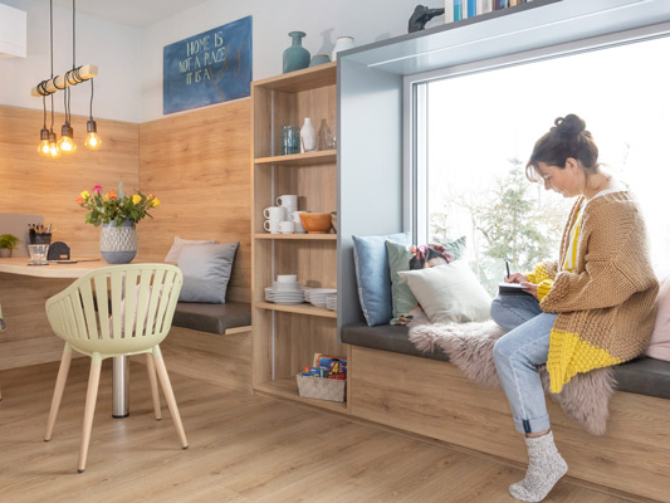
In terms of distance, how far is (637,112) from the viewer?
278 centimetres

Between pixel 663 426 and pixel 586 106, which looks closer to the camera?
pixel 663 426

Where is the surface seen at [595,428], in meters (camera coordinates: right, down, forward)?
(0.93, 0.63, 2.22)

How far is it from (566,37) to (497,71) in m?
0.46

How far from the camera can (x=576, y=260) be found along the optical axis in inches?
92.7

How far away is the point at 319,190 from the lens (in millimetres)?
3767

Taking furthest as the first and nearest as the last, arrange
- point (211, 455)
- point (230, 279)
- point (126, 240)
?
point (230, 279)
point (126, 240)
point (211, 455)

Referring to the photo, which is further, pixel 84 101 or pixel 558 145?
pixel 84 101

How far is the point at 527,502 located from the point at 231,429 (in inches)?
57.7

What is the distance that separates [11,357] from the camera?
4392 mm

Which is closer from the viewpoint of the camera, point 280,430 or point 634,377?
point 634,377

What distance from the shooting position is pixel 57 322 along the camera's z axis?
2.75 metres

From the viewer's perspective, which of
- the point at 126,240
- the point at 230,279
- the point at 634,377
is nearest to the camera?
the point at 634,377

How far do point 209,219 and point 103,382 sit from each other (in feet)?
4.18

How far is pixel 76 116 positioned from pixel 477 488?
390 centimetres

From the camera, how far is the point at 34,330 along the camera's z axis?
4.52 meters

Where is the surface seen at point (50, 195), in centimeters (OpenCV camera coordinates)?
(-207, -41, 459)

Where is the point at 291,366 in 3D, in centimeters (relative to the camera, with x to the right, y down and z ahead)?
(-27, 71, 387)

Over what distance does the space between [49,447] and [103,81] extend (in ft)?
9.96

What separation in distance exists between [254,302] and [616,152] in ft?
6.80

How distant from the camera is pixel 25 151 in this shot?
446 centimetres

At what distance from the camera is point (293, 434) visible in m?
3.01

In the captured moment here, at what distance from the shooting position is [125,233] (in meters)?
3.25
